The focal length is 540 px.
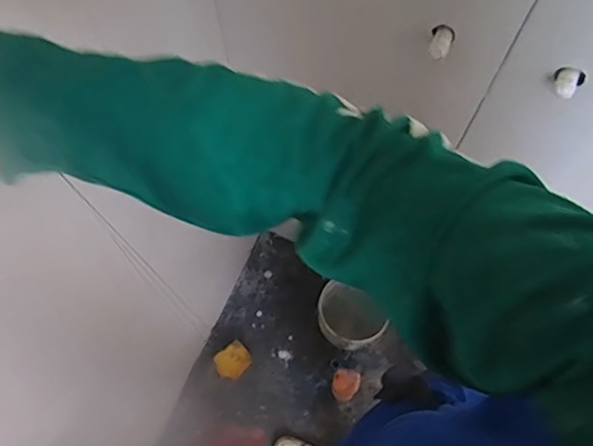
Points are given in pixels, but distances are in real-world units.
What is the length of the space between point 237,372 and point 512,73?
106.9 cm

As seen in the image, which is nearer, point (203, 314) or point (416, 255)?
point (416, 255)

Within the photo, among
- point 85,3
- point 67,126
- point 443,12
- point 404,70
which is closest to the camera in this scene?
point 67,126

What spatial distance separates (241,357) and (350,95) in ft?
3.113

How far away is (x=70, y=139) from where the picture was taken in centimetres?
29.1

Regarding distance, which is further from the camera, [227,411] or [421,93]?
[227,411]

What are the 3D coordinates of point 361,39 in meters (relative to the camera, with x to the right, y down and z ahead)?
(0.077, -0.219, 0.656)

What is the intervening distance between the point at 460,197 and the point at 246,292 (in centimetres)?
125.4

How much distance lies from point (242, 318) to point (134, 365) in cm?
31.8

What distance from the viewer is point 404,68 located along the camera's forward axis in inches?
26.82

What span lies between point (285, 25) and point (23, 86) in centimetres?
41.6

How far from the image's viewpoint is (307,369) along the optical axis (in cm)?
150.7

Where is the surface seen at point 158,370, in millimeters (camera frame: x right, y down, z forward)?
(-357, 382, 1385)

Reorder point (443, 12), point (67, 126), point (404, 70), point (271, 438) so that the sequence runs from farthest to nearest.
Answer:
point (271, 438) > point (404, 70) > point (443, 12) > point (67, 126)

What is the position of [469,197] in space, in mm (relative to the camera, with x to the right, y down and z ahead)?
(91, -13, 290)

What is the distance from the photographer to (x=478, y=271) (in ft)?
0.912

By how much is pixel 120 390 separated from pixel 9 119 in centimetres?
114.3

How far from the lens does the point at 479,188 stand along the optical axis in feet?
0.962

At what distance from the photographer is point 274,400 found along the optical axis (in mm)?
1466

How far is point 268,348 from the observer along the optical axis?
151.0 cm

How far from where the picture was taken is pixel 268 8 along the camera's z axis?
0.624 meters

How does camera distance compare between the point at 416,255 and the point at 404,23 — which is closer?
the point at 416,255

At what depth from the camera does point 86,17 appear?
50.4cm
